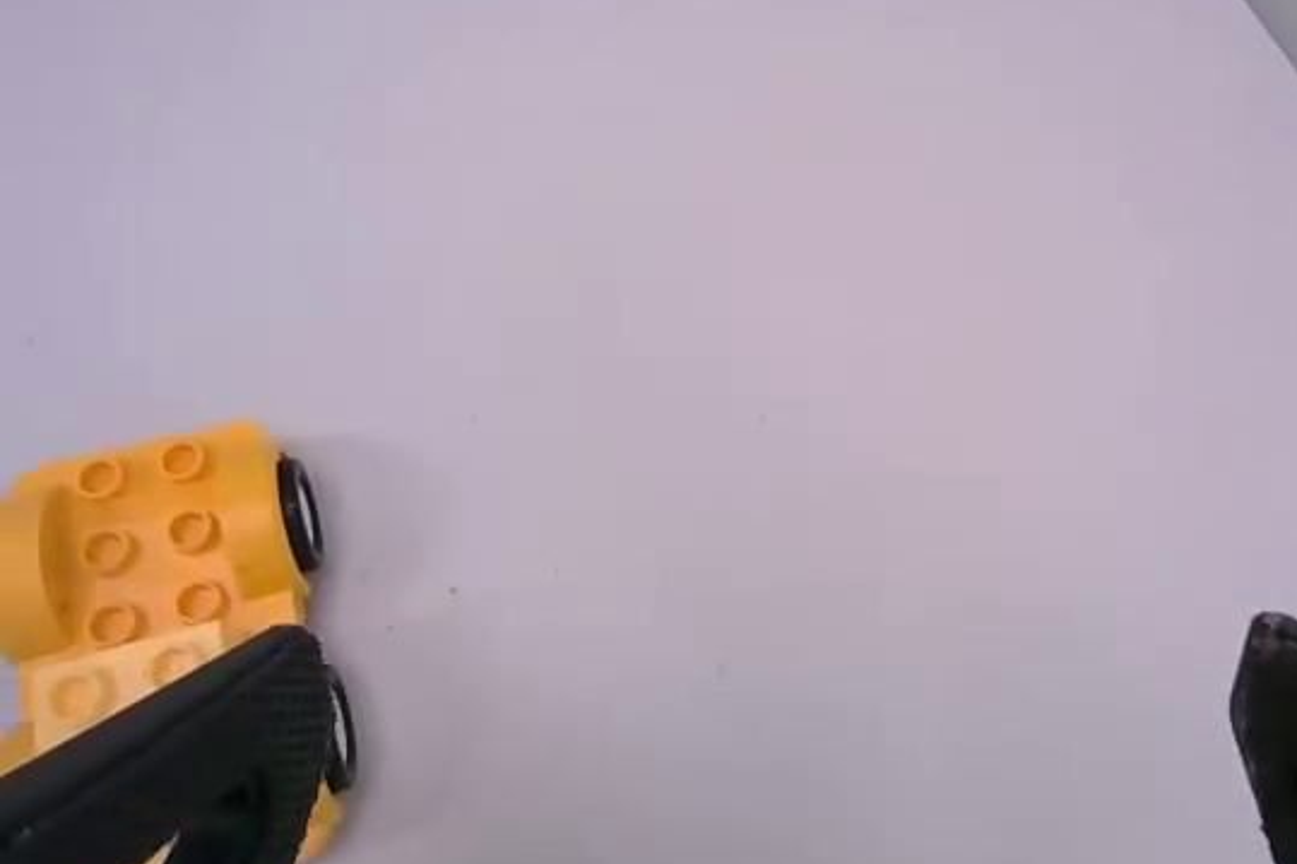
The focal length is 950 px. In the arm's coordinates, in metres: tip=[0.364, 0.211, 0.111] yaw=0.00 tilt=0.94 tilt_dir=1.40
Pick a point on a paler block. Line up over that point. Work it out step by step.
Paler block: at (95, 691)
Where the gripper would land: (641, 752)
Error right in the image ~ -0.105 m
Error up in the image ~ 0.008 m
Image right, in the arm's axes = (cos(yaw), sin(yaw)) = (cos(0.00), sin(0.00)) = (1.000, 0.000)
Image up, in the arm's axes = (-sin(yaw), cos(yaw)) = (0.000, 1.000)
Move = error right * image right + error up * image up = -0.105 * (1.000, 0.000) + 0.008 * (0.000, 1.000) = (-0.105, 0.008) m
New position = tip + move = (0.364, 0.211) + (-0.105, 0.008) = (0.259, 0.219) m
Distance to move = sqrt((-0.105)**2 + 0.008**2) = 0.105 m
Lined up to begin with (within 0.02 m)? 0.105 >= 0.02, so no
